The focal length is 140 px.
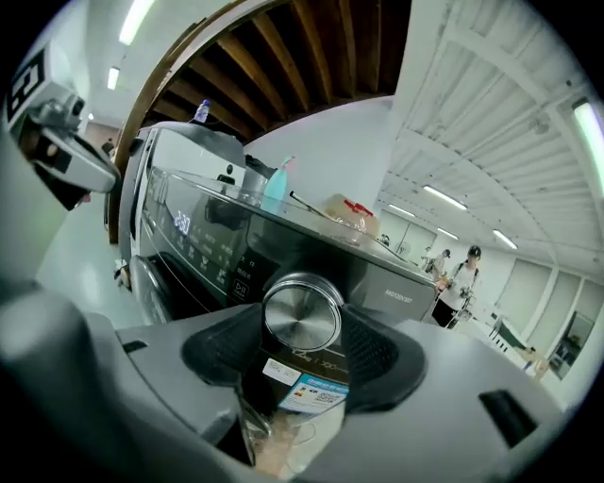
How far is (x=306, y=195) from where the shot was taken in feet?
5.41

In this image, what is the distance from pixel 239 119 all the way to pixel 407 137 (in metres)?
2.45

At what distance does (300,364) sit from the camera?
12.0 centimetres

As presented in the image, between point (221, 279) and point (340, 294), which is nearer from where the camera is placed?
point (340, 294)

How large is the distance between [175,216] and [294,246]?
7.04 inches

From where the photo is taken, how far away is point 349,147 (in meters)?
1.45

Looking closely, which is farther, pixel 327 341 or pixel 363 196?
pixel 363 196

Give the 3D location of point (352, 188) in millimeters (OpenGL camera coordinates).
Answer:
(601, 592, -1618)

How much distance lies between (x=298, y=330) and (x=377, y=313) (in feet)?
0.22

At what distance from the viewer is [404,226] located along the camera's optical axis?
5.84m

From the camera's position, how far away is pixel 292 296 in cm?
10.1

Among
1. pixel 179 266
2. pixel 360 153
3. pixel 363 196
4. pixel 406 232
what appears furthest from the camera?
pixel 406 232

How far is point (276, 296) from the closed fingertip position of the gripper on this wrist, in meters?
0.01

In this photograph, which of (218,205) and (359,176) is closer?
(218,205)

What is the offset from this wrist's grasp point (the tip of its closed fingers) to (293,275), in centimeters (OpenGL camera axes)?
(0.0, 2.3, -0.2)

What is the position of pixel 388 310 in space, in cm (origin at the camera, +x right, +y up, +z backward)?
(7.1, -6.1, -10.1)

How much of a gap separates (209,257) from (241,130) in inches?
80.63

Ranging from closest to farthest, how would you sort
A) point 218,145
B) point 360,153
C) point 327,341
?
point 327,341 → point 218,145 → point 360,153

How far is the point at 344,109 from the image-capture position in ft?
4.28

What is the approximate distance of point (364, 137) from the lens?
138.6 centimetres

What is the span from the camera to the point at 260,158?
1.69 meters

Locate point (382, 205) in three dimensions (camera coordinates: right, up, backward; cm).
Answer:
(350.0, 141.0, -570.1)

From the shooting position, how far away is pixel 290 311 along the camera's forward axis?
0.11 meters

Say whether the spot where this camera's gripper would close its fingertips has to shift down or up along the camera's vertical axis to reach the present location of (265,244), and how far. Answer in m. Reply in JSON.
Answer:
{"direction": "up", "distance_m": 0.047}

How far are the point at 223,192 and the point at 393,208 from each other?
6841 millimetres

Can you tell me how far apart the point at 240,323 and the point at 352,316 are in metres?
0.06

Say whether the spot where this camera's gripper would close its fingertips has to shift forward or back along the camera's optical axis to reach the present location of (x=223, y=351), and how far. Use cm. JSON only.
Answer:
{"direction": "back", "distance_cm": 5.2}
